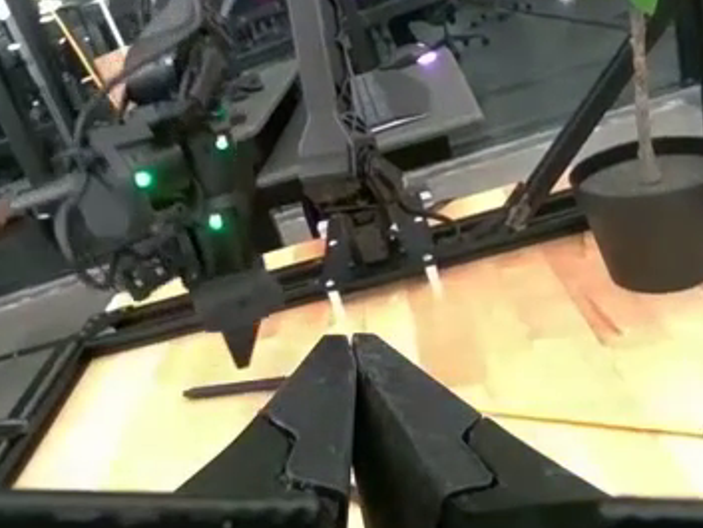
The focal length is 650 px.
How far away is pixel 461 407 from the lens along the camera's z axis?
0.078 metres

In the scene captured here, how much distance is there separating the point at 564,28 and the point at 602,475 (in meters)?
3.511

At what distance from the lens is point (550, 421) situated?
18.33 inches

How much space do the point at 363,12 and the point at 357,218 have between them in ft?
9.785

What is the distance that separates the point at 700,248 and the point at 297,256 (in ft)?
1.476

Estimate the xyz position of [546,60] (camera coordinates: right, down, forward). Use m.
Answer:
(1.032, -1.089, 3.533)

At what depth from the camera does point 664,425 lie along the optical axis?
435 millimetres

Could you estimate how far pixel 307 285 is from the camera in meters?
0.734

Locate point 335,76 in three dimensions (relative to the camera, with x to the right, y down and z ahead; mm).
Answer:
(-17, -184, 632)

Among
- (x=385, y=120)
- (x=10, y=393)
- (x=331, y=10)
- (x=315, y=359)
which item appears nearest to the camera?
(x=315, y=359)

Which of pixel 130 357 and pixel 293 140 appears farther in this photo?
pixel 293 140

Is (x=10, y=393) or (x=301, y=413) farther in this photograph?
(x=10, y=393)

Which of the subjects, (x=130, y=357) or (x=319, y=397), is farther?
(x=130, y=357)

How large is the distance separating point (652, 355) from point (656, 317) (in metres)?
0.052

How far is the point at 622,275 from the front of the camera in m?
0.574

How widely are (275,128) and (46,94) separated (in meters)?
2.786

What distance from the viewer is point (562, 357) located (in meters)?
0.522

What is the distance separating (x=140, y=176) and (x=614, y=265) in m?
0.401

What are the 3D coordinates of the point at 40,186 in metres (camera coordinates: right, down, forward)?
(-0.551, -0.137, 1.089)

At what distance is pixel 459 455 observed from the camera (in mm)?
66

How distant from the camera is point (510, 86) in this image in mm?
3553

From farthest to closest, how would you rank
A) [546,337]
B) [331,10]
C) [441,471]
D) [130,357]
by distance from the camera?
[130,357]
[331,10]
[546,337]
[441,471]

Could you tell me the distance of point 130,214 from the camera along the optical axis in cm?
44.3
